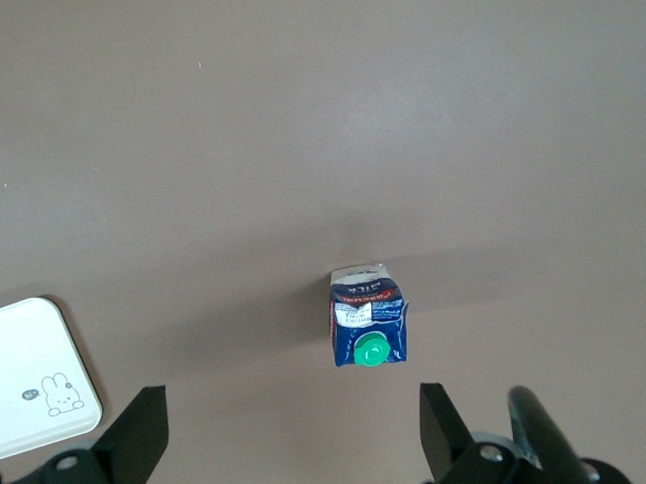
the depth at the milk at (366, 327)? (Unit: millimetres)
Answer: 399 mm
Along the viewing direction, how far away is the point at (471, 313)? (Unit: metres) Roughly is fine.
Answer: 0.60 m
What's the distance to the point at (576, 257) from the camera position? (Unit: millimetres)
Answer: 580 mm
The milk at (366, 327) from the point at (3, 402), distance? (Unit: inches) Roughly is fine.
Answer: 24 in
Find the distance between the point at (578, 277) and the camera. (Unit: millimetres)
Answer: 585 mm
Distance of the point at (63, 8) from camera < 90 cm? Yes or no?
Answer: yes
